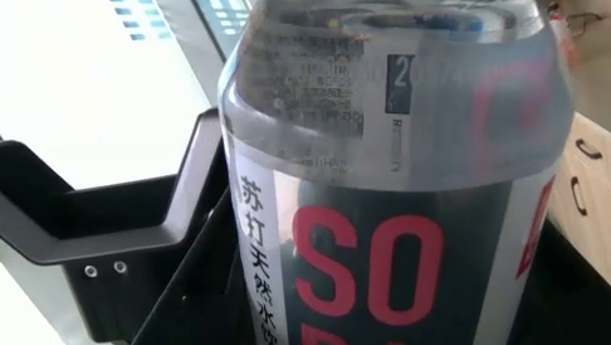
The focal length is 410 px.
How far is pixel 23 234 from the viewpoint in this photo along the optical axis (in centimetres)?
24.8

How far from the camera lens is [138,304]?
0.268m

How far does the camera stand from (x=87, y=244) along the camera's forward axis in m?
0.251

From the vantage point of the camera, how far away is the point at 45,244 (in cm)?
25.0

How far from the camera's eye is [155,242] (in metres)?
0.243

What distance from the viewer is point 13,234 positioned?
0.247 metres

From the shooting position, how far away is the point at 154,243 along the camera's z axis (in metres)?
0.242

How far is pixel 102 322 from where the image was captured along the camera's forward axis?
0.273 meters

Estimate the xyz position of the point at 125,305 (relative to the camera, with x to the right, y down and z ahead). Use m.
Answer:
(-0.117, 0.086, 0.269)

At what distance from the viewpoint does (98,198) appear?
0.267 metres
